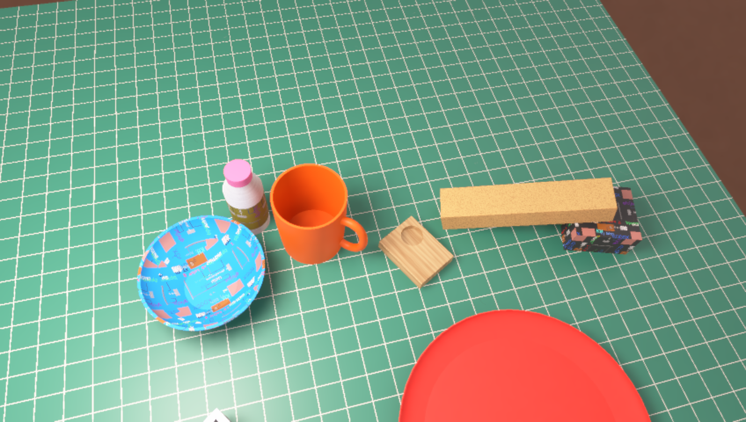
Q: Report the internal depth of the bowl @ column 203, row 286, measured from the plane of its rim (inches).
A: 1.9 inches
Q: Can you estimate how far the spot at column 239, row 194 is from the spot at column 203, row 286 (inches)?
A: 5.0 inches
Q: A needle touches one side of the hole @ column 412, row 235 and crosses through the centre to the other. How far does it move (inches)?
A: 1.1 inches
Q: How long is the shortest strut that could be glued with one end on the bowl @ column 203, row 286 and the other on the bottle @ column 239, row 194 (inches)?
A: 0.3 inches
